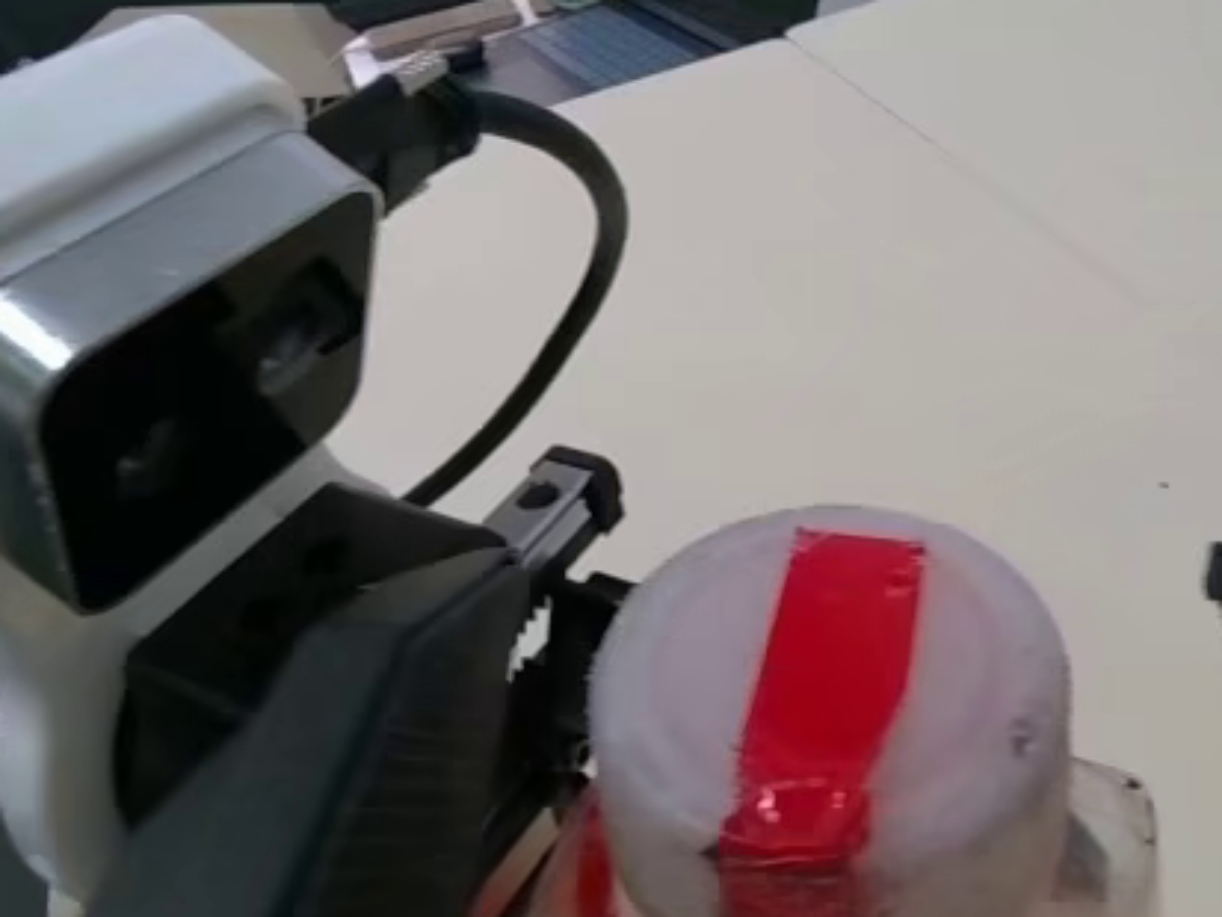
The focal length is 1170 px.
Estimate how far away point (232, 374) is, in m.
0.108
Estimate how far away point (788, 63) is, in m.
0.652
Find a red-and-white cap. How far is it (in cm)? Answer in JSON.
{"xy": [829, 696], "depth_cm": 9.5}
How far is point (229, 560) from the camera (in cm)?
13.7
